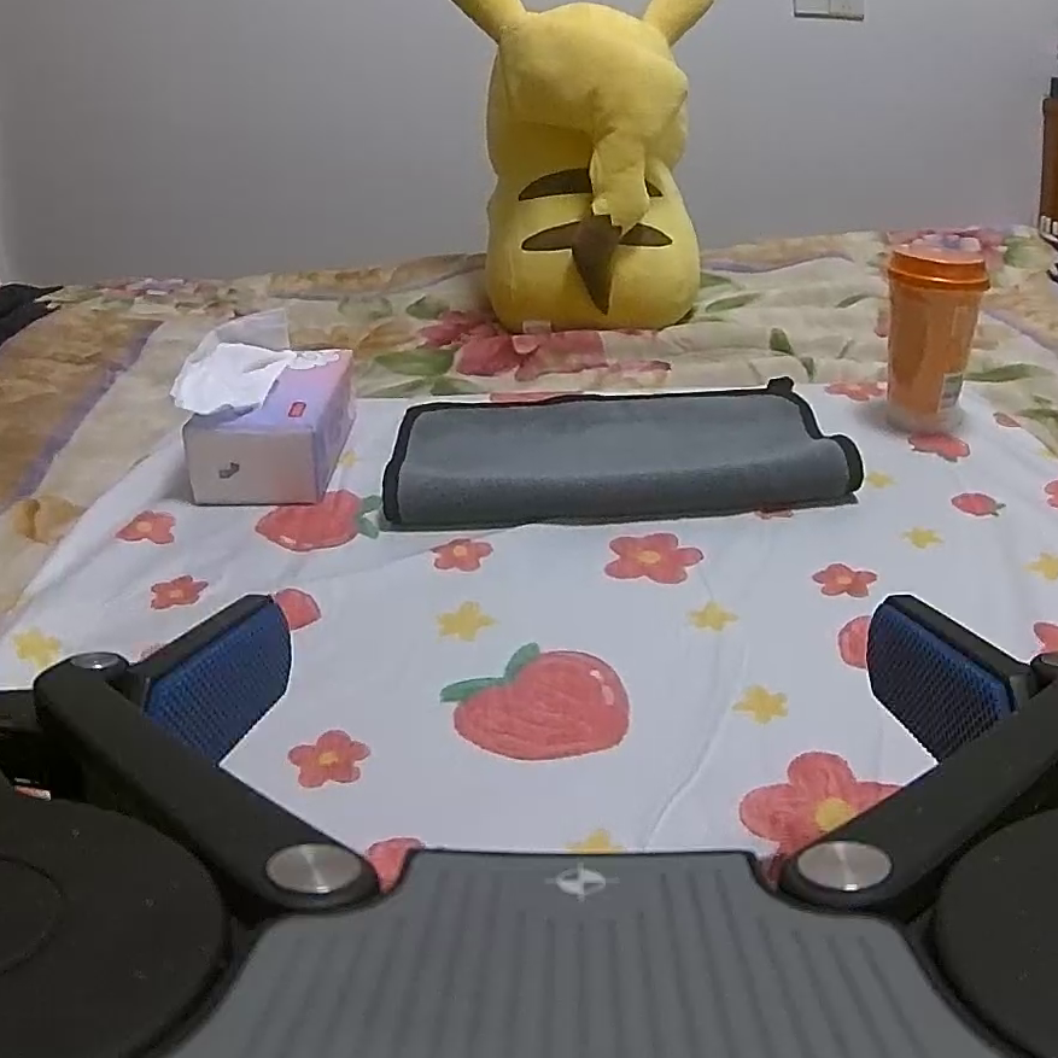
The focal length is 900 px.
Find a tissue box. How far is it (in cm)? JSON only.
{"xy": [270, 437], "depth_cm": 52.5}
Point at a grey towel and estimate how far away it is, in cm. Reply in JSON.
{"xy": [620, 457], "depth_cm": 56.8}
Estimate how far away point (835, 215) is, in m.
1.95
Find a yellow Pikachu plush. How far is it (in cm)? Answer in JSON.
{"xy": [590, 214], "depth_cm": 86.1}
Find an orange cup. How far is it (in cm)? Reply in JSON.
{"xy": [934, 334], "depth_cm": 61.1}
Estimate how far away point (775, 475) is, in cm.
53.9
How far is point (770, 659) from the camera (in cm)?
39.7
